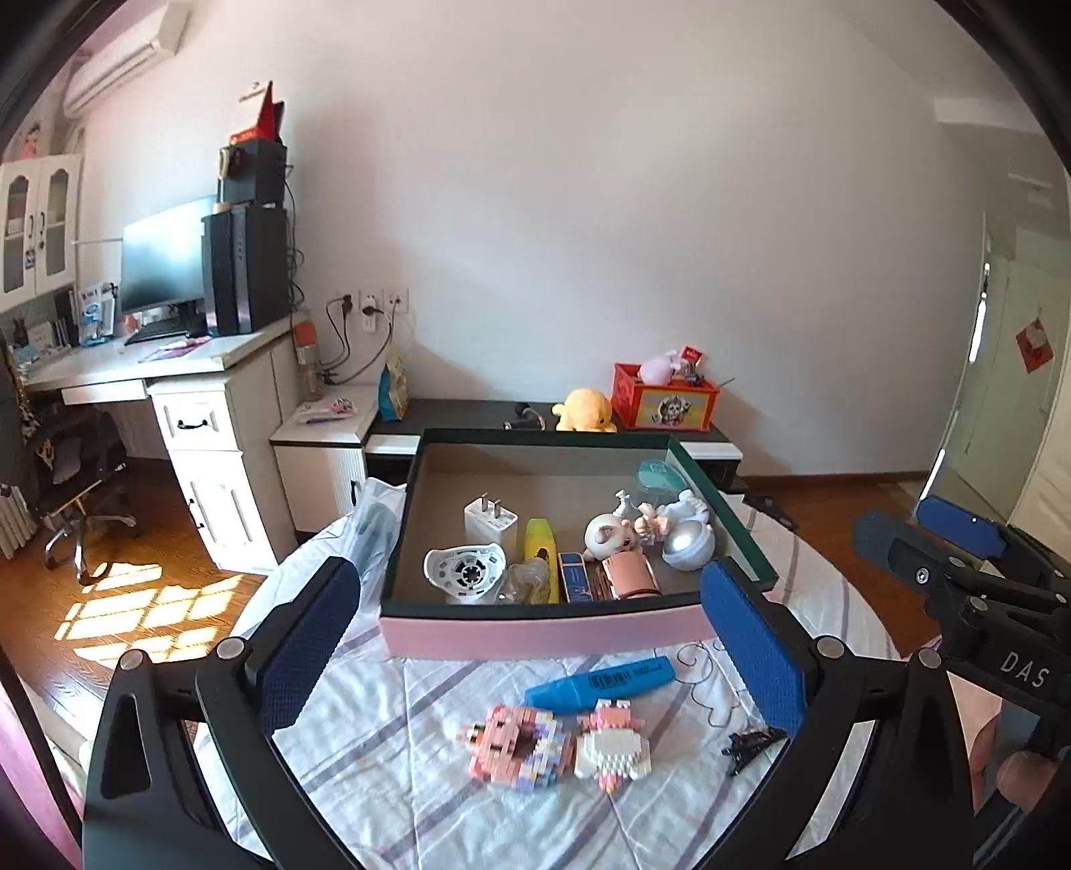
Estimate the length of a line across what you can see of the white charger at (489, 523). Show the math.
True span ≈ 4.4 cm
Edge pixels: (463, 511), (516, 535)
Span in pixels = √((516 − 463)² + (535 − 511)²) = 58 px
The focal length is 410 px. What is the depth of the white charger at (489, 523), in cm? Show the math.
Distance from the camera = focal length × true span ÷ span in pixels = 410 × 4.4 ÷ 58 = 31.1 cm
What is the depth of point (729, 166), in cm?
112.8
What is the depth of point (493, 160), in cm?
108.4
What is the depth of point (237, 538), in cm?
100.0
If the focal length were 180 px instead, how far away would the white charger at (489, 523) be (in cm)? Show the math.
Distance from the camera = focal length × true span ÷ span in pixels = 180 × 4.4 ÷ 58 = 13.7 cm
